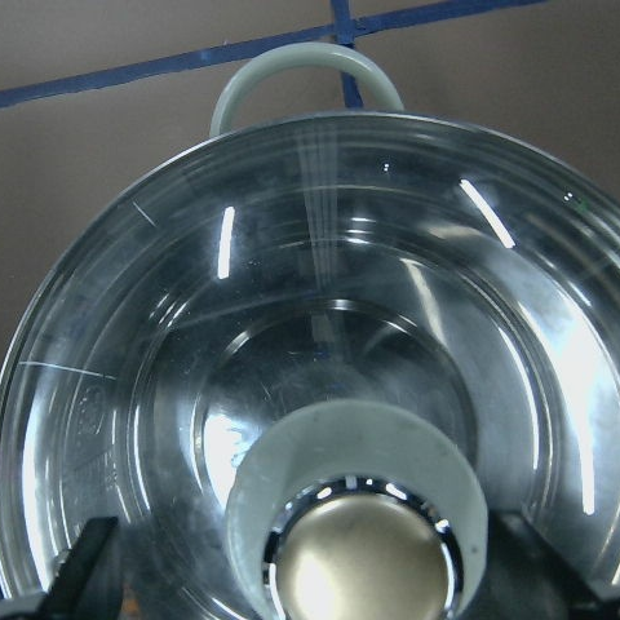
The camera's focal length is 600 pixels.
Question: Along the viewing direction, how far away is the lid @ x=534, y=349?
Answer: I'd estimate 23.1 cm.

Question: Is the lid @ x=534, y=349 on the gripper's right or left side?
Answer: Right!

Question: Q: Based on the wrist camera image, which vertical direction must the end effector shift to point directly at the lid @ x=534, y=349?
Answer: I'd say up.

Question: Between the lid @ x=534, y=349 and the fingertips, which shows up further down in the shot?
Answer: The fingertips are further down in the shot.

